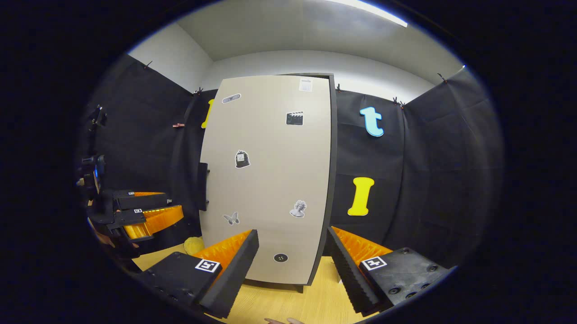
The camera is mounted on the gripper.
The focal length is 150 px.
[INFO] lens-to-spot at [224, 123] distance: 35 cm
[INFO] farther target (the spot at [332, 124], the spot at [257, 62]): the spot at [257, 62]
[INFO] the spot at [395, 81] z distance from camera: 86 cm
